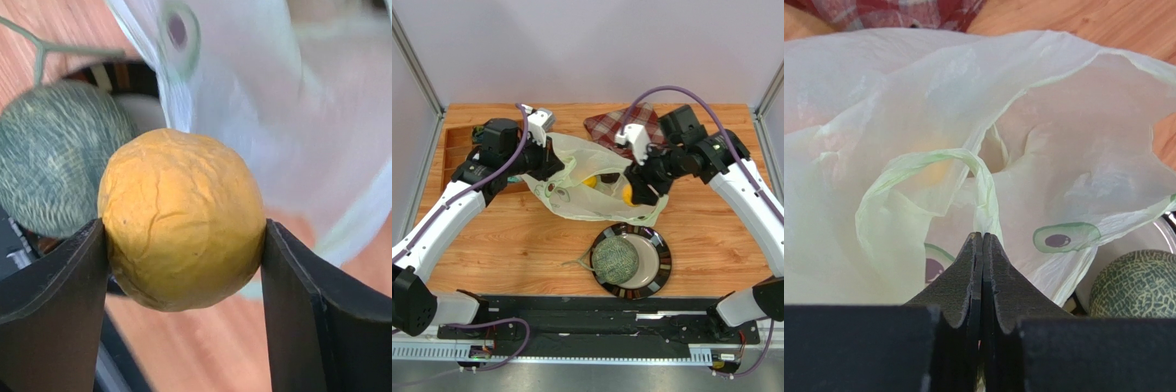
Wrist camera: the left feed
The Euclidean distance from the point at (154,221) to the small yellow citrus at (183,217) measures 0.9cm.
The distance from the camera to the point at (123,140) is 28.7cm.
The point at (3,243) lies at roughly 42.0cm from the camera.
